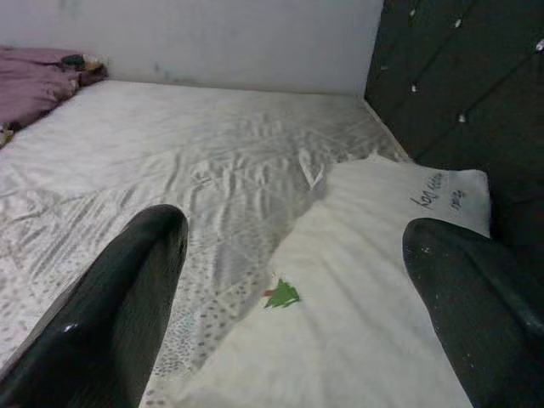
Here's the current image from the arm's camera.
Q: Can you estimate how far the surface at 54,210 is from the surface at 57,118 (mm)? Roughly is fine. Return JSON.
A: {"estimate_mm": 511}
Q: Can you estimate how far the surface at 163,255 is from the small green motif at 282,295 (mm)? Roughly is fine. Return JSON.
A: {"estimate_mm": 334}
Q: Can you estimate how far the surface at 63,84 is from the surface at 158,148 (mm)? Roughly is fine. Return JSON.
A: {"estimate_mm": 562}
